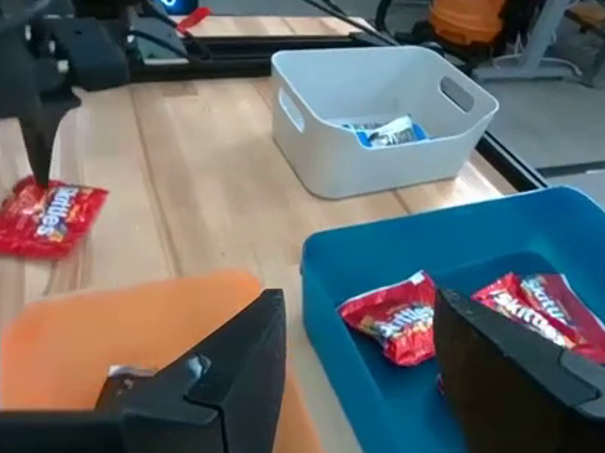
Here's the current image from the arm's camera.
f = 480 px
- What depth does the camera see the orange bin seen at x=76, y=333 at?
Options: 3.1 inches | 5.6 inches | 10.1 inches | 1.7 inches
- 10.1 inches
- Tell me if the blue bin seen at x=542, y=230 is further right than the fingers.
Options: No | Yes
- Yes
- vertical distance from gripper axis to the orange bin seen at x=76, y=333 (gripper frame)?
Options: up: 3.3 inches | down: 3.3 inches
- down: 3.3 inches
- teleop check: sideways distance from claw to the orange bin seen at x=76, y=333?
Options: right: 5.8 inches | left: 5.8 inches
- left: 5.8 inches
- How far ahead of your fingertips is the blue bin seen at x=542, y=230, counting only the way the gripper faces?
Options: 2.0 inches | 11.6 inches | 6.4 inches | 3.6 inches
- 11.6 inches
